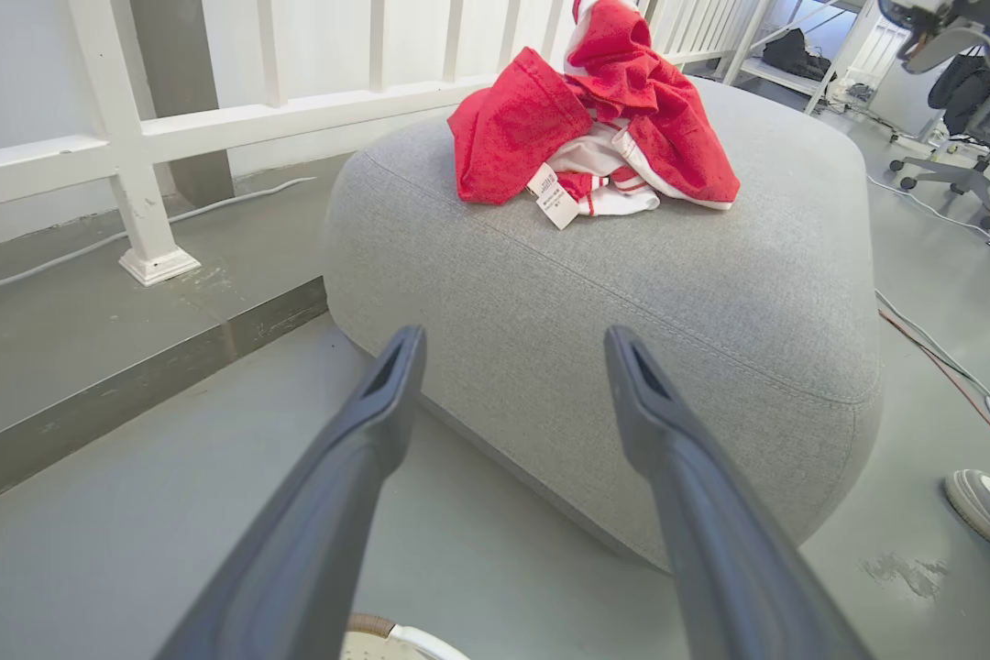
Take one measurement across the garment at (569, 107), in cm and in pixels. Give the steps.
Real size ~ 21.2 cm
Endpoints: (452, 114), (700, 101)
Size in pixels = sqrt((700 - 452)**2 + (114 - 101)**2) = 248 px
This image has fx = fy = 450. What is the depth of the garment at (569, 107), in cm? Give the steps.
Depth = focal length * real size / size in pixels = 450 * 21.2 / 248 = 38.5 cm
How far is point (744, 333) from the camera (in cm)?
32.3
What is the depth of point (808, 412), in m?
0.305
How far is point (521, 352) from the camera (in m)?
0.379
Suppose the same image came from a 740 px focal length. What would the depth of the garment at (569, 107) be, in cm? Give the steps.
Depth = focal length * real size / size in pixels = 740 * 21.2 / 248 = 63.3 cm
